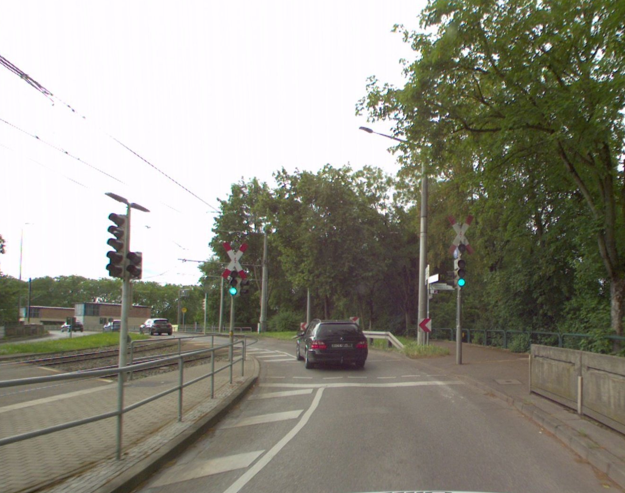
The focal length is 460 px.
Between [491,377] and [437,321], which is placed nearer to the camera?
[491,377]

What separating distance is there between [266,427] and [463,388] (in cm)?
457

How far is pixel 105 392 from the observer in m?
9.48

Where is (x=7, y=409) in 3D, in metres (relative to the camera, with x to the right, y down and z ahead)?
(-4.61, 2.56, 7.96)

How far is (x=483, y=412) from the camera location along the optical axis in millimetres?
6560

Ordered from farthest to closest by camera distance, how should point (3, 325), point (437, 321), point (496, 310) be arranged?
point (3, 325)
point (437, 321)
point (496, 310)

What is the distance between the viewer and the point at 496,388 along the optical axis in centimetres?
812

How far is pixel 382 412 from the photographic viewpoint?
7033 millimetres

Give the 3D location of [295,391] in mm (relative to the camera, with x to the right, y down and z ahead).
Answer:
(-327, 3022, 9642)

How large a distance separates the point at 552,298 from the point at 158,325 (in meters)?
35.6

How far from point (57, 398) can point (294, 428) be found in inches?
194

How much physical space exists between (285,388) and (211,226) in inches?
1913

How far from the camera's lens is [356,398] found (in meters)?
8.50

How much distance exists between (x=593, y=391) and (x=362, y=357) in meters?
7.94

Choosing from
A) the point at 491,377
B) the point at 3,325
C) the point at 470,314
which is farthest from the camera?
the point at 3,325

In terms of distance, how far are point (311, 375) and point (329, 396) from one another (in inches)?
131

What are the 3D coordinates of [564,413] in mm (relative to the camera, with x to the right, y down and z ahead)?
(3522, 2270, 5601)

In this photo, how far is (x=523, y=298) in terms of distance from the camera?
1629 cm

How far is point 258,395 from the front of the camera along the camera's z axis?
9228 millimetres

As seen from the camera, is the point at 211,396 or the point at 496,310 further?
the point at 496,310

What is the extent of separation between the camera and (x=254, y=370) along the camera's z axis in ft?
42.9

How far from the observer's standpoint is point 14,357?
764 inches

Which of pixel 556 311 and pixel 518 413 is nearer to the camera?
pixel 518 413
